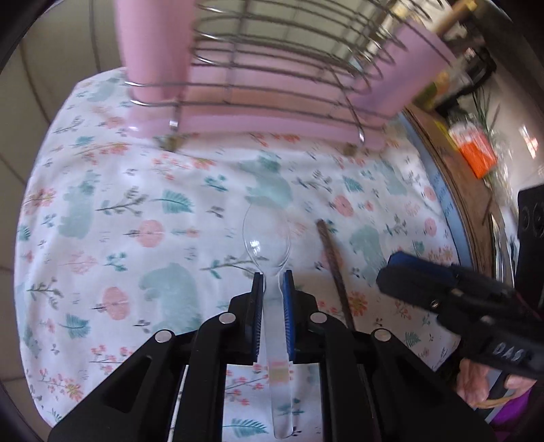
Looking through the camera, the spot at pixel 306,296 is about 9.7 cm away.
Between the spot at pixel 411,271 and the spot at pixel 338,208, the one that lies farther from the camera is the spot at pixel 338,208.
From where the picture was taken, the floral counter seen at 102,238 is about 11.5 cm away.
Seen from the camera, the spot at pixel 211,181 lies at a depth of 15.4 cm.
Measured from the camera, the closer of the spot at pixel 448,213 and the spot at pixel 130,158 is the spot at pixel 130,158.
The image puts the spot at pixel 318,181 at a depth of 18.5 cm.
